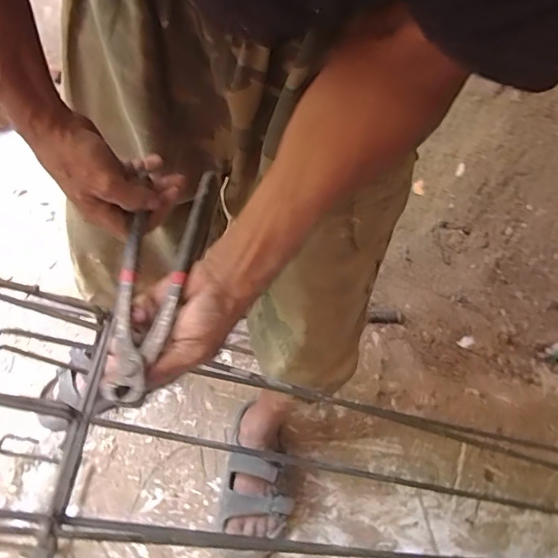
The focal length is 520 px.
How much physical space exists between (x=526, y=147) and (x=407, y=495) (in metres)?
0.793

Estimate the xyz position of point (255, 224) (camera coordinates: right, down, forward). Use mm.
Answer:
(-23, -45, 425)

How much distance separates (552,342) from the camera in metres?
1.140

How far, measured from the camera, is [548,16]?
0.869ft

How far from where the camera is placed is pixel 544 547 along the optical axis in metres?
0.889

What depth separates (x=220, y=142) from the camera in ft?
1.797

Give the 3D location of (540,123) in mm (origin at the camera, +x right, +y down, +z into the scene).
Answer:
(563, -344, 1213)

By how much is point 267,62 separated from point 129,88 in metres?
0.129

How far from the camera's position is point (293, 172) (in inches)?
15.92

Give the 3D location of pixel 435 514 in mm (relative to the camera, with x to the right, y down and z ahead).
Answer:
(254, 397, 916)

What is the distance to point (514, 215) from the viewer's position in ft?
4.040

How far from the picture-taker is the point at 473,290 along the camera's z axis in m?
1.211

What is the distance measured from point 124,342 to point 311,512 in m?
0.629

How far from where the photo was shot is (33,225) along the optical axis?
1.360 meters

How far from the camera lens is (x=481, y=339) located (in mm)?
1169

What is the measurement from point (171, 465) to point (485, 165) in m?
0.944
